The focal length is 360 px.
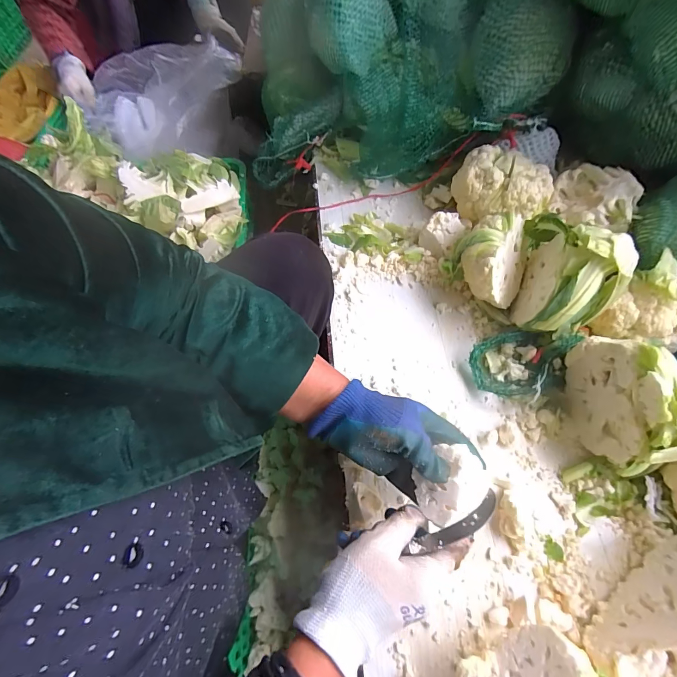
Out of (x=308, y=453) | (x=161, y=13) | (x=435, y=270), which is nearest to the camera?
(x=435, y=270)

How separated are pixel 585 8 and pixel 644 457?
683mm

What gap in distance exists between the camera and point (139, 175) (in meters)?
0.71

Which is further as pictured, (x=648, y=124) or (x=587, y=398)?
(x=648, y=124)

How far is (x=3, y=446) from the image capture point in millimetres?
168

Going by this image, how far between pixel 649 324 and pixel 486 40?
52.7cm

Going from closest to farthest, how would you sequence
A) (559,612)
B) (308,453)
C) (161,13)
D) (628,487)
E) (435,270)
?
(559,612)
(628,487)
(435,270)
(308,453)
(161,13)

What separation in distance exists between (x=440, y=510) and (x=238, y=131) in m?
1.51

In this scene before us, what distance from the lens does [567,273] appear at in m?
0.47

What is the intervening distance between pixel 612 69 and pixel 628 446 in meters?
0.62

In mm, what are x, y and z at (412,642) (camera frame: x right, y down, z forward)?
(78, 320, 383)

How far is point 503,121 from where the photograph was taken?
2.065ft

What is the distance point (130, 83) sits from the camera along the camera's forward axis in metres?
1.11

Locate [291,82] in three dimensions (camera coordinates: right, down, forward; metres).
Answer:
(-0.103, -0.560, 0.794)

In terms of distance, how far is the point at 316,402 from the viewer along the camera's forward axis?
366 mm

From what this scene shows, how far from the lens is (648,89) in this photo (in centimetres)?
57.6

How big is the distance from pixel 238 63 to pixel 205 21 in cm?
22.0

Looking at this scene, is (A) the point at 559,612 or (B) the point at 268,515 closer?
(A) the point at 559,612

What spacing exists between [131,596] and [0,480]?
0.313ft

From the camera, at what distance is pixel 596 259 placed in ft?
1.50

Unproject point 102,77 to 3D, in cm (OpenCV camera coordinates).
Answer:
(-71.9, -79.5, 110.7)

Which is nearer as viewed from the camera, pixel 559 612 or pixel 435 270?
pixel 559 612

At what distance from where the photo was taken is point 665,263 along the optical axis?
51.0 cm
